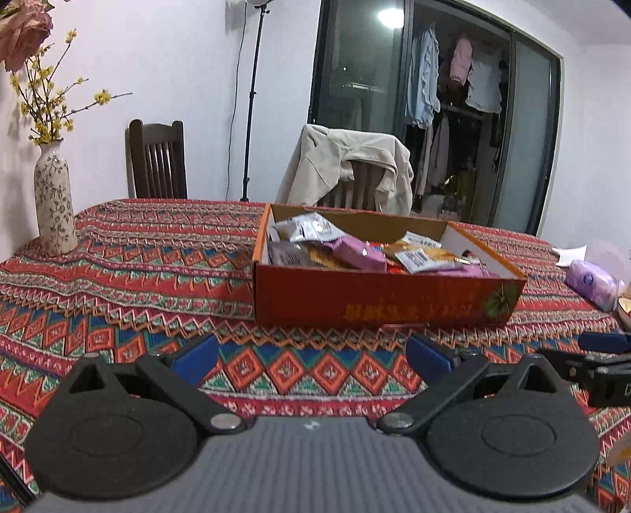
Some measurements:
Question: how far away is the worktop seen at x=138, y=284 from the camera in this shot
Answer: Roughly 32.8 centimeters.

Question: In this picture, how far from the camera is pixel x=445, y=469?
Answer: Roughly 4.1 centimeters.

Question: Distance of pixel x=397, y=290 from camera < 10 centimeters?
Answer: No.

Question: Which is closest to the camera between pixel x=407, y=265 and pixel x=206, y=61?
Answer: Pixel x=407, y=265.

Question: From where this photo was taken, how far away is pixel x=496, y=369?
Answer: Roughly 8.1 centimeters.

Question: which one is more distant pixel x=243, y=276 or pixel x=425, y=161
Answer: Pixel x=425, y=161.

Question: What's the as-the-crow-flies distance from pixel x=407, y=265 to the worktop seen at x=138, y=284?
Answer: Roughly 33.3 centimeters.

